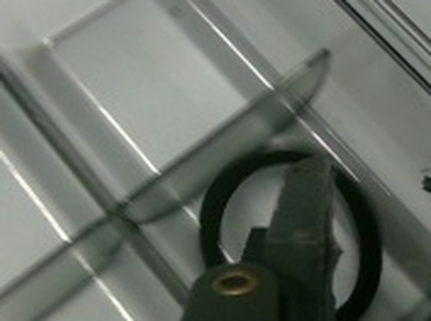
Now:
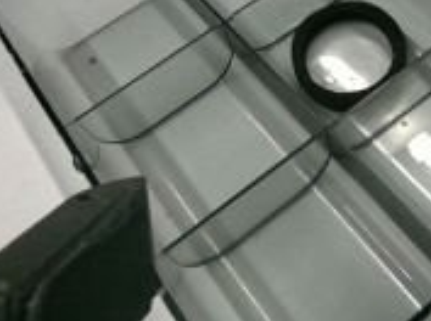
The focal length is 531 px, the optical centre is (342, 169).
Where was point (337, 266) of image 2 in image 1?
out of view
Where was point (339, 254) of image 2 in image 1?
out of view
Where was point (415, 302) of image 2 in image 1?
out of view
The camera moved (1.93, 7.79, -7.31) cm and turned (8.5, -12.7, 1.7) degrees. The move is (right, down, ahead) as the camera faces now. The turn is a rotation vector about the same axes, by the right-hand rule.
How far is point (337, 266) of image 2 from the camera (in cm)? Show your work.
In image 1: out of view, so can't triangulate
Depth ≈ 16.6 cm
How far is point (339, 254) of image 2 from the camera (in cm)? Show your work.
In image 1: out of view, so can't triangulate
Depth ≈ 16.8 cm
